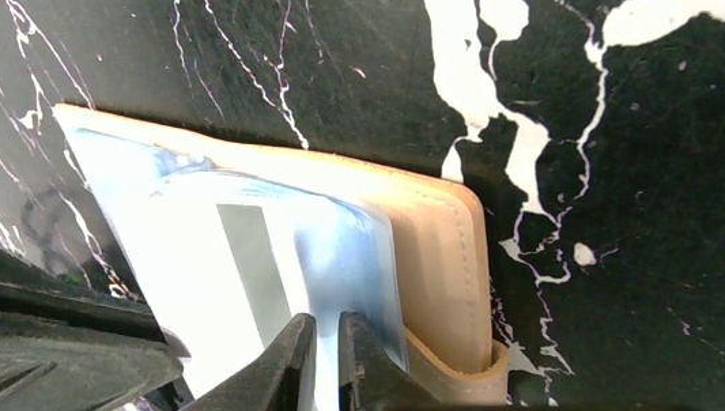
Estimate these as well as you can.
[request] Which one is closer to the lens, point 427,108 or point 225,207, in this image?
[reply] point 427,108
[request] Work out how far point 667,158 is from the camera's viewpoint.
[reply] 8.4 cm
[request] In this image, which is closer: point 623,230 or point 166,94?
[reply] point 623,230
[request] What's the distance from my viewpoint to point 193,33?
[reply] 13.3 cm
[request] Could you check if point 584,306 is closer to the camera than 15 cm?
[reply] yes
